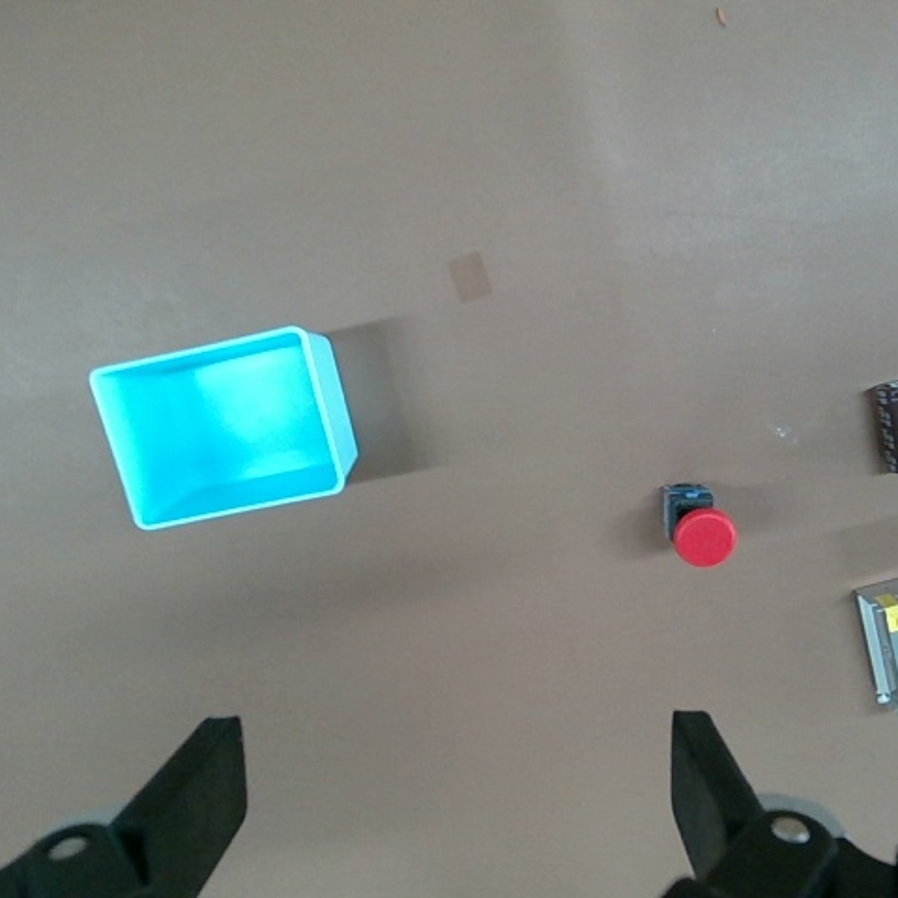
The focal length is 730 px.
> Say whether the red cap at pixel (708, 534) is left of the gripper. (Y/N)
N.
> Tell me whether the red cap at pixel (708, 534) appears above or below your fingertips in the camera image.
Above.
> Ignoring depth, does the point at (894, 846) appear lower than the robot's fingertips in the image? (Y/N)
Y.
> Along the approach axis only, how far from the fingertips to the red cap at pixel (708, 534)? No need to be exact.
~29 cm.
